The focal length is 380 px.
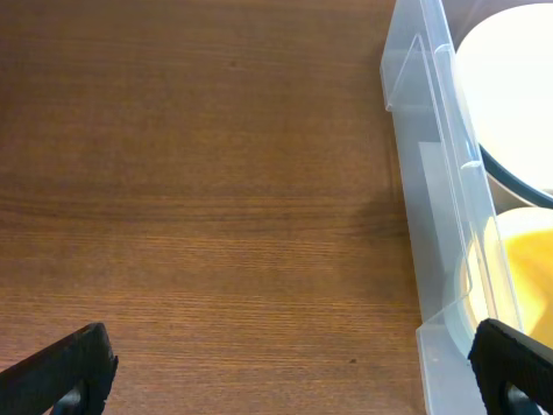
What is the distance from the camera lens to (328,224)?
1.026 feet

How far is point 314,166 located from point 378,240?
0.086m

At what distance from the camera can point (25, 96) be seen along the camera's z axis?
359 millimetres

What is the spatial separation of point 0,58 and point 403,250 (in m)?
0.417

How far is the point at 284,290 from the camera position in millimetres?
288

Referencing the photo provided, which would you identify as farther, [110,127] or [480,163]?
[110,127]

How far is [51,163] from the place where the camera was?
32.9 cm

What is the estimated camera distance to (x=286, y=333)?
275 millimetres

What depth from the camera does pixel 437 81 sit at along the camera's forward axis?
0.764 feet

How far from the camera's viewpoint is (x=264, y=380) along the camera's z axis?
261mm

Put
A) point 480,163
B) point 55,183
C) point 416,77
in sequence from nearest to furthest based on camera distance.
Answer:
point 480,163 < point 416,77 < point 55,183

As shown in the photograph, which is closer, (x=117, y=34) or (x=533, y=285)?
(x=533, y=285)

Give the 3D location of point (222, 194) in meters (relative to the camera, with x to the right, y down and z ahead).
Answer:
(-0.044, -0.011, 0.321)

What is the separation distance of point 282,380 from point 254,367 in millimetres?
21

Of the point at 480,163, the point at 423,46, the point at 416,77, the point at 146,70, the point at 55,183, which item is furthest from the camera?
the point at 146,70

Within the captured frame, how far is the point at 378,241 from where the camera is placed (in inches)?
12.10

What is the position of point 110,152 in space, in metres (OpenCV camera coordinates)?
(-0.144, -0.048, 0.336)

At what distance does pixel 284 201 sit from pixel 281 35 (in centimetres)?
19.8

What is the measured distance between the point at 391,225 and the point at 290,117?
5.45 inches

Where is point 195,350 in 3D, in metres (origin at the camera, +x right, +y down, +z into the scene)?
(-0.057, 0.100, 0.268)

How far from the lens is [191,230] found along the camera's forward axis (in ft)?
1.007

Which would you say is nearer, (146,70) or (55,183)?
(55,183)

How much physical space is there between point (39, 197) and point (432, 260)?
0.314 m
